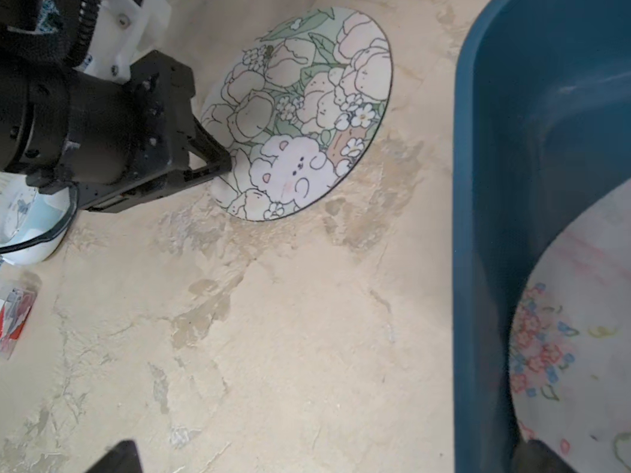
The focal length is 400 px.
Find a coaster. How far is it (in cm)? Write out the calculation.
Position in the image: (293, 109)
Edge pixels: (219, 203), (372, 20)
Span in pixels = √((372 - 219)² + (203 - 20)²) = 239 px
Real span ≈ 18.0 cm
Depth = focal length × real span / span in pixels = 400 × 18.0 / 239 = 30.1 cm
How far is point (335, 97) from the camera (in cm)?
30.5
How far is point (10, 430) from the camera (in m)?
0.364
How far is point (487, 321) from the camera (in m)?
0.154
